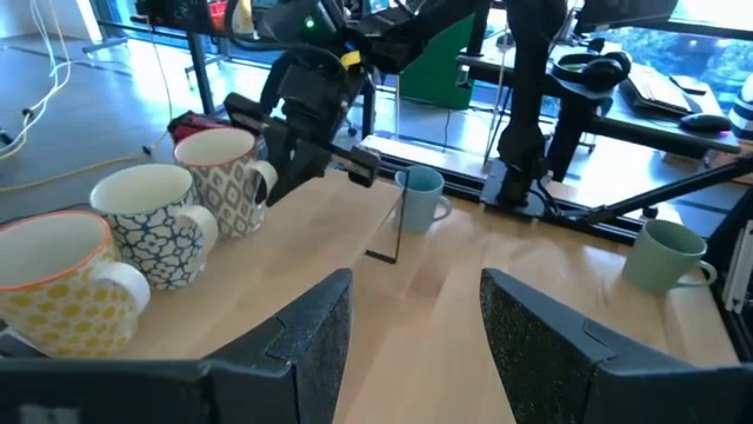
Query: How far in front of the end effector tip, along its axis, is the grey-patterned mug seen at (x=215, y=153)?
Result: 313 millimeters
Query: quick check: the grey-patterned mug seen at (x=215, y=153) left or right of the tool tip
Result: Left
